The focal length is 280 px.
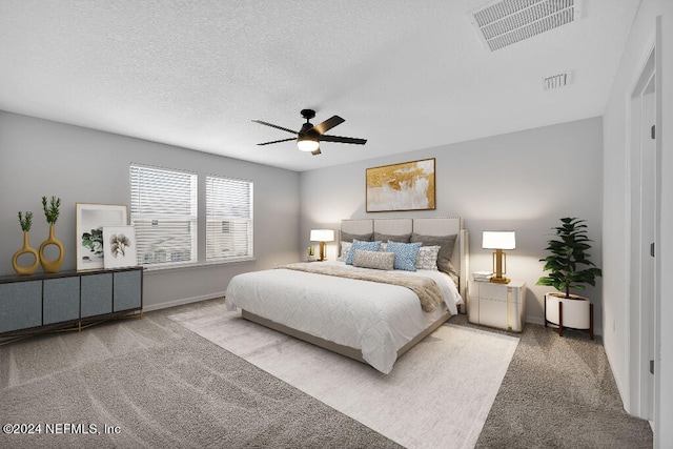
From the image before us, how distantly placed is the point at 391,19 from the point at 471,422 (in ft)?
8.76

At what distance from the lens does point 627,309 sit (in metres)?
1.88

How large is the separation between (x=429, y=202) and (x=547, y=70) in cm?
248

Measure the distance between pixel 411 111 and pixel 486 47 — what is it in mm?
1215

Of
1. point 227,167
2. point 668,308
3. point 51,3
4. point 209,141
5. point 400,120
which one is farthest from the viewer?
point 227,167

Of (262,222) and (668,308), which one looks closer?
(668,308)

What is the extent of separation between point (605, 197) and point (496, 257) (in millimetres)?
1251

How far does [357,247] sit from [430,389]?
105 inches

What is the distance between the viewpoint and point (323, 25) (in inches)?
72.5

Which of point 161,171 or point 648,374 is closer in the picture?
point 648,374

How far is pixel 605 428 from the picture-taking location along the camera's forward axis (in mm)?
1757

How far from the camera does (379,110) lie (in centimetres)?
320

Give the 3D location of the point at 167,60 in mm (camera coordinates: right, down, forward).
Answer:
(-1353, -1315, 2225)

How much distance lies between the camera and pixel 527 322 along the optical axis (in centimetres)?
376

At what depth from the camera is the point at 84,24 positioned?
1841mm

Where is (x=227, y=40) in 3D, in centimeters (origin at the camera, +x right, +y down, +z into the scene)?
(-78, -132, 198)

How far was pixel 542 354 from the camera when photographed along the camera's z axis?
2771 millimetres

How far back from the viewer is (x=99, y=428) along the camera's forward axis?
1.79 metres

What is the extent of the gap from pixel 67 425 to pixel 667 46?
3863mm

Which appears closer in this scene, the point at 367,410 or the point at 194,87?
the point at 367,410

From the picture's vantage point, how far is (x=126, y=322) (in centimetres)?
375

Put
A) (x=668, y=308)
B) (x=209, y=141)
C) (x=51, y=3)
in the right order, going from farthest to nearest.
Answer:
(x=209, y=141)
(x=51, y=3)
(x=668, y=308)

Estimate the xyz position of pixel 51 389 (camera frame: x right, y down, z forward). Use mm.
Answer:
(-2256, 1305, 2193)
